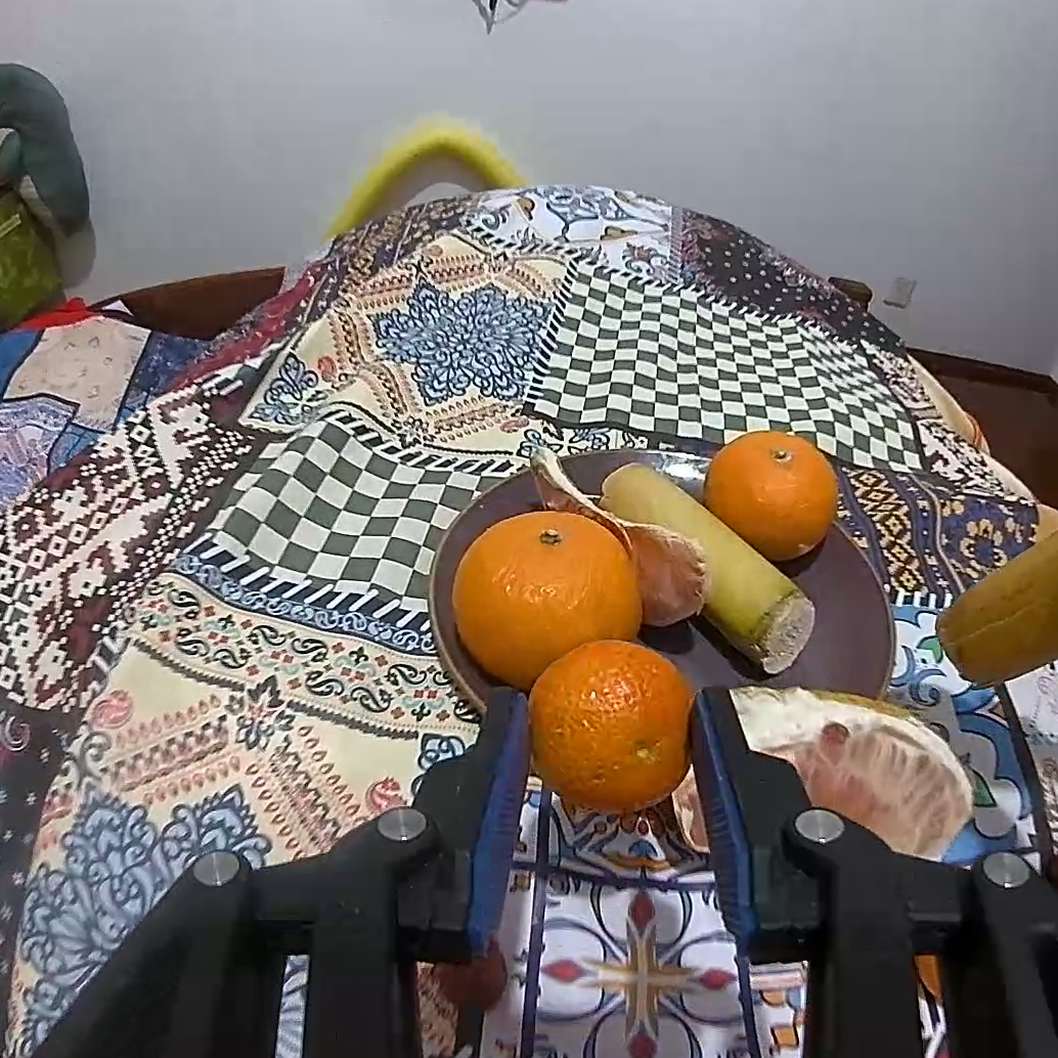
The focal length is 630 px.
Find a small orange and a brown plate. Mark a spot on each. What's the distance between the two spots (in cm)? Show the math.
Small orange: at (610, 707), depth ≈ 11.1 cm
Brown plate: at (848, 652), depth ≈ 24.2 cm
Gap across the image ≈ 9.7 cm
Depth gap = 24.2 − 11.1 = 13.1 cm
Straight-line distance = √(gap across the image² + depth gap²) = √(9.7² + 13.1²) = 16.3 cm
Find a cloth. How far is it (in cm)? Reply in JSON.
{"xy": [201, 647], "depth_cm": 19.7}
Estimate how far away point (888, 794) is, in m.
0.18
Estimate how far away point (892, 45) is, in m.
1.00
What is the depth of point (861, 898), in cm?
6.2
